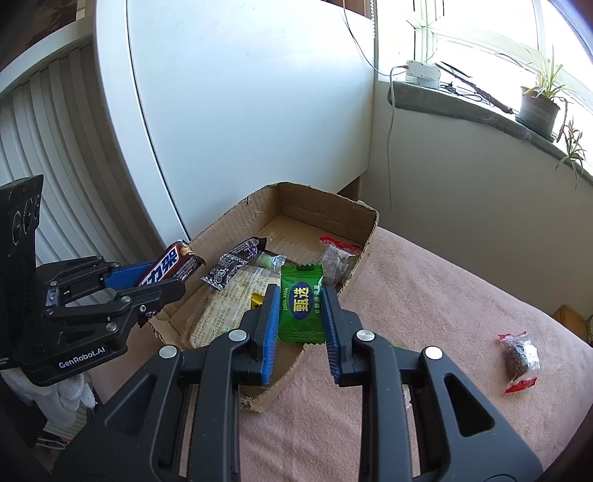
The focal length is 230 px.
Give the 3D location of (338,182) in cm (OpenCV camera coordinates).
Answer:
(11.7, -14.6, 63.8)

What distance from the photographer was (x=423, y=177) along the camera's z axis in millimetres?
602

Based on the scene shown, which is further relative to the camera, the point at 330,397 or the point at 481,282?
the point at 481,282

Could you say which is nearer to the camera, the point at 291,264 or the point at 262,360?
the point at 262,360

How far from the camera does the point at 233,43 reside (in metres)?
0.23

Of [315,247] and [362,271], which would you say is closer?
[362,271]

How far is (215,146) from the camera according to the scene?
303 millimetres

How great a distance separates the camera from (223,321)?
192mm

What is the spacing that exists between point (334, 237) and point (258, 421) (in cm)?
25.5

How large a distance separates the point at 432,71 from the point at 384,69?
153mm

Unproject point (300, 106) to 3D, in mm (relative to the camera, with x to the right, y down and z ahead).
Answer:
(6, -247, 394)

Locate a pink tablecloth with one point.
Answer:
[437, 318]

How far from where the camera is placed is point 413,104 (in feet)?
1.68

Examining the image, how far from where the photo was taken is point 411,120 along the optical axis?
1.773 ft

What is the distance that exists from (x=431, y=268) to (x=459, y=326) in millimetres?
93

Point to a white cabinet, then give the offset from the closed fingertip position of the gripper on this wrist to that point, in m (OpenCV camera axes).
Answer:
(241, 111), offset (-0.086, -0.223, 0.177)

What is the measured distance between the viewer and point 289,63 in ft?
1.05

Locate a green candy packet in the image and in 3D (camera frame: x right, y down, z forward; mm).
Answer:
(300,301), at (2, 37, 119)

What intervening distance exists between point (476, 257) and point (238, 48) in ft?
2.74

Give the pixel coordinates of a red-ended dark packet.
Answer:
(519, 357)

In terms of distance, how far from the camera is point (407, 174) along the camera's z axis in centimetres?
63.7
